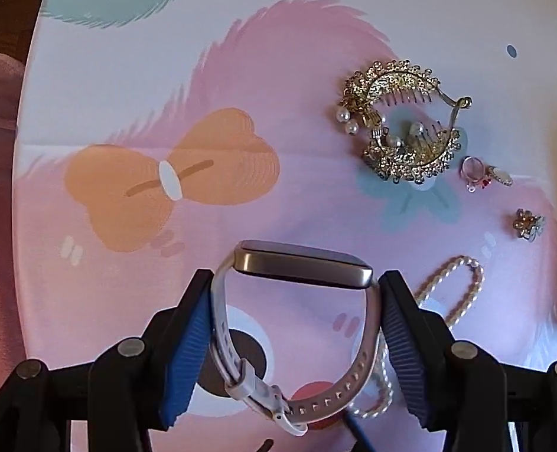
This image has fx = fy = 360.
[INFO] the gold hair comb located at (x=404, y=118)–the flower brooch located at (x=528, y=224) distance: 12 centimetres.
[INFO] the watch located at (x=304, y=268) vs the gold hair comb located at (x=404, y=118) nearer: The watch.
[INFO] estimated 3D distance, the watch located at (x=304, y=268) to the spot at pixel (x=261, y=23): 15 centimetres.
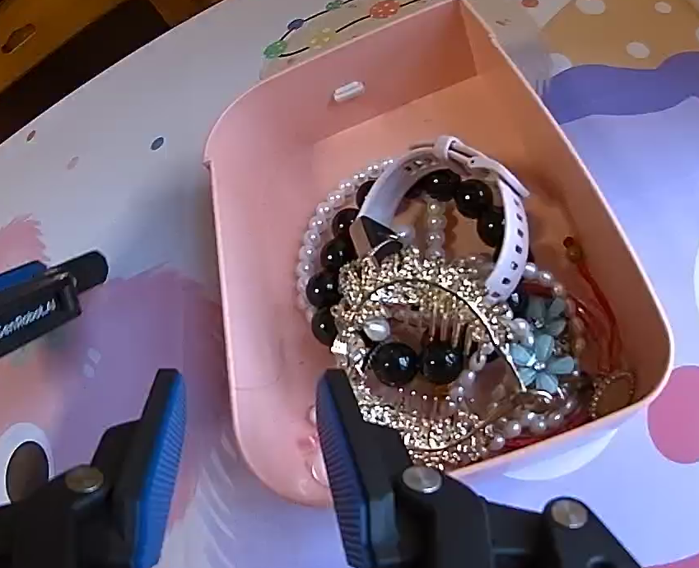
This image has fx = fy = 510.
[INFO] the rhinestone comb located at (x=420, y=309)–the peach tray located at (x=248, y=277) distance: 7 centimetres.
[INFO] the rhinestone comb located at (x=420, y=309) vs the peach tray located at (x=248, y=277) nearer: The rhinestone comb.
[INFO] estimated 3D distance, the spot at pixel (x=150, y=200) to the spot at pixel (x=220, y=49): 13 centimetres.
